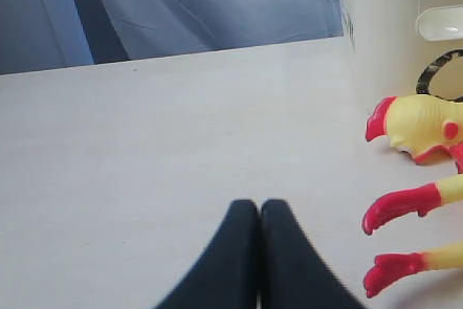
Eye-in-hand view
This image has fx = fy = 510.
### In this image, how far are the gripper's fingertips from the red feet at <399, 206>, in inches?
7.4 inches

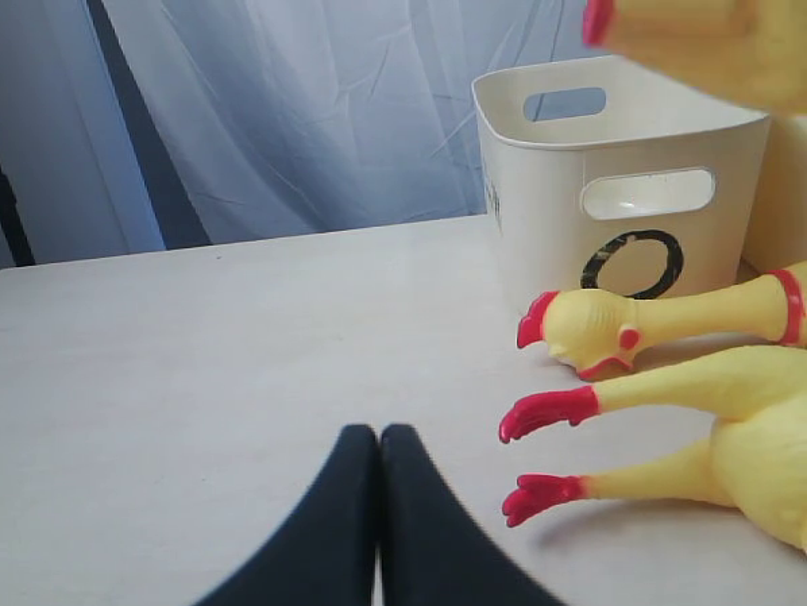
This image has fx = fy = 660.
### In this image, how far are the gripper's fingertips from the red feet at <551, 405>, in inches?
7.8 inches

